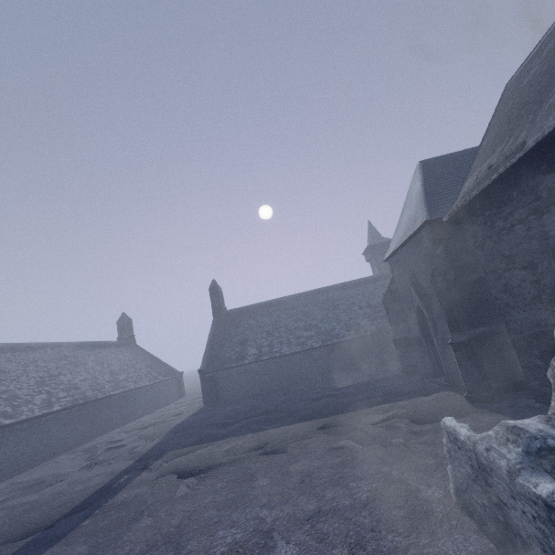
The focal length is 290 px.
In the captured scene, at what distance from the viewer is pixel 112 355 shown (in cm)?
3412

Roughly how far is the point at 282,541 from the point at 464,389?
10.5 metres

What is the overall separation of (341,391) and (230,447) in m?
8.81

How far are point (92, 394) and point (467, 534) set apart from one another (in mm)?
27967

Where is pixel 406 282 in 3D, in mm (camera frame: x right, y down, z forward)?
(7659, 339, 17341)

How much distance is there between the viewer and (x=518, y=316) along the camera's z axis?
9660 mm

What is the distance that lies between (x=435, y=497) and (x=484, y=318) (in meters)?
8.73

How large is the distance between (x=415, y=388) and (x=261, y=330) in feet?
57.2

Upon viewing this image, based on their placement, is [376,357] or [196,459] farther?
[376,357]

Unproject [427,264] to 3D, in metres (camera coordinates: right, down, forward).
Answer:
(7.28, -0.61, 14.19)

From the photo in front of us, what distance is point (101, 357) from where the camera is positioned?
32217mm

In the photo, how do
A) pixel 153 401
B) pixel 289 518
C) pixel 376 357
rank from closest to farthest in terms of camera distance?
pixel 289 518 < pixel 376 357 < pixel 153 401

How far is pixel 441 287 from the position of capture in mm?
11975

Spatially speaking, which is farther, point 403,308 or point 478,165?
point 403,308

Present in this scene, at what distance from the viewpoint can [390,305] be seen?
19.5m

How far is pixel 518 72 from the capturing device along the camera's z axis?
36.7ft

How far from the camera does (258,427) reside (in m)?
15.0

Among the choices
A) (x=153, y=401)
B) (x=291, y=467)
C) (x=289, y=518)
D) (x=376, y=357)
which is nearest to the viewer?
(x=289, y=518)

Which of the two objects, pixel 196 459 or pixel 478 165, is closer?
pixel 478 165

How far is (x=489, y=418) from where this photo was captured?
9.44m

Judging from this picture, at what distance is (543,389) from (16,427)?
2656cm

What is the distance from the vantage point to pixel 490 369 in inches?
457

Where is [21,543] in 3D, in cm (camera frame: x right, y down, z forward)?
(-733, 763, 833)
